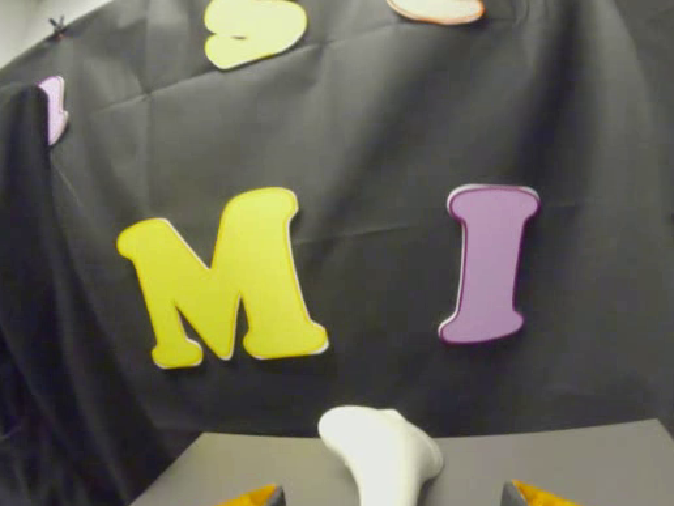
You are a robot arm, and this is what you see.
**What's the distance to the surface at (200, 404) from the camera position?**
76.5 centimetres

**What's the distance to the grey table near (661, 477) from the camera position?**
21.3 centimetres

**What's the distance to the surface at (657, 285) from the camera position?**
52.3 centimetres

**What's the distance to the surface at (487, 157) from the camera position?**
62.4 centimetres

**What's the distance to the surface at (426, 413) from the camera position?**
69.8 centimetres

